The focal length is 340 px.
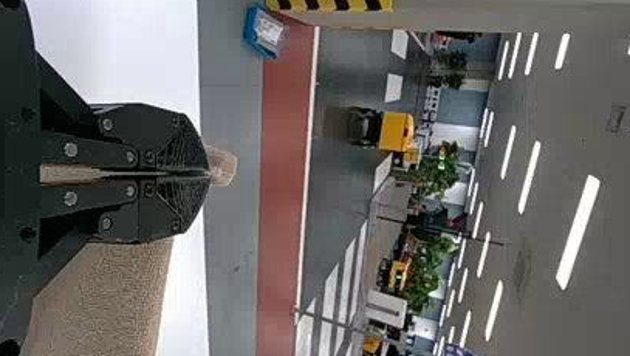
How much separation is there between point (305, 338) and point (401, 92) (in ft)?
20.209

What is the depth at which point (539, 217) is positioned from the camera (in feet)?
15.789

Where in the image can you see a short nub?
(223, 166)

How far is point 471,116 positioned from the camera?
14254 mm

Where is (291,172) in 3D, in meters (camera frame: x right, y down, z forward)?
(-0.204, -0.048, 2.957)

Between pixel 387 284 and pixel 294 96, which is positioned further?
pixel 387 284

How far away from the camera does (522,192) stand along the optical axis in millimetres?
5766

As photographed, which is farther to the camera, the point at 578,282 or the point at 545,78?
the point at 545,78

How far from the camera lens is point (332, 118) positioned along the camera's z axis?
372.8cm

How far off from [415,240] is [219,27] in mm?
13366

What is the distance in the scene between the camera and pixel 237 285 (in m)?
2.405

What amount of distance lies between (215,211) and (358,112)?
315.0 centimetres

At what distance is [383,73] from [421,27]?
3656 millimetres

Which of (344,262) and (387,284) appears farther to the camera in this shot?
(387,284)

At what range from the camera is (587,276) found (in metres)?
3.116

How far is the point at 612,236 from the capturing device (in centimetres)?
282.9

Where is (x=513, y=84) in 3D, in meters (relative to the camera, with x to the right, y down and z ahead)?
(5.225, -2.473, 8.663)

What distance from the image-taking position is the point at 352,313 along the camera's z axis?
271.85 inches
